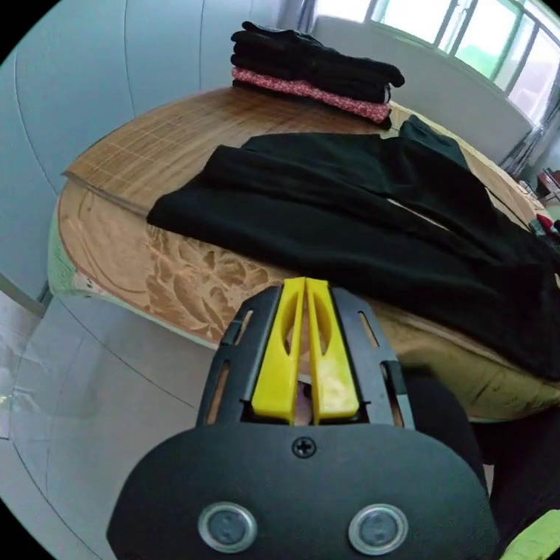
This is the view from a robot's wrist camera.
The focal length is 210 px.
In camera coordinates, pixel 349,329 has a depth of 3.3 inches.
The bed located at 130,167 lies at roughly 11.0 inches from the camera.
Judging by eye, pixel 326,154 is 13.4 inches from the camera.
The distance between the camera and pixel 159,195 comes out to 10.2 inches.
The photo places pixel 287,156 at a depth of 12.8 inches.
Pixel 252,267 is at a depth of 9.0 inches.
